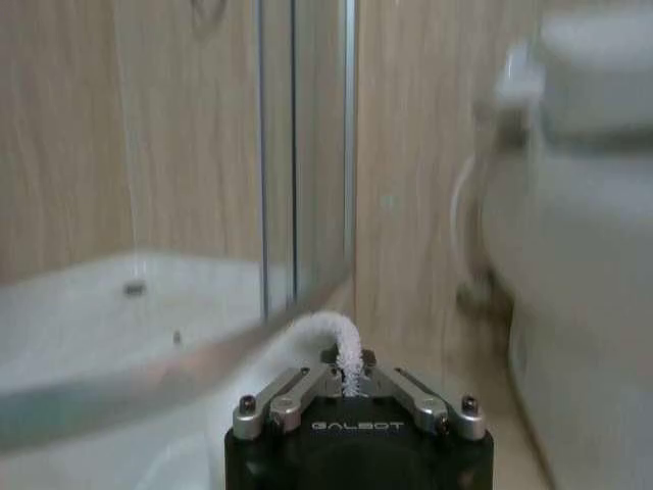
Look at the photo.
Q: What distance is pixel (x=425, y=298) from the camera at? Answer in a sentence.
A: Pixel (x=425, y=298) sits about 34.3 inches away.
Q: What distance is pixel (x=359, y=259) from the camera at? Answer in a sentence.
A: Pixel (x=359, y=259) sits about 36.2 inches away.
Q: What distance is pixel (x=137, y=237) from the camera at? Answer in a sentence.
A: Pixel (x=137, y=237) sits about 43.8 inches away.
Q: What distance is pixel (x=194, y=166) from the camera at? Answer in a sentence.
A: Pixel (x=194, y=166) sits about 39.8 inches away.
Q: What distance is pixel (x=243, y=216) from the camera at? Answer in a sentence.
A: Pixel (x=243, y=216) sits about 38.7 inches away.
Q: What distance is pixel (x=240, y=155) from the camera at? Answer in a sentence.
A: Pixel (x=240, y=155) sits about 37.8 inches away.
Q: Give me the range from the camera to pixel (x=391, y=295). Tell me briefly.
A: Close to 35.5 inches.
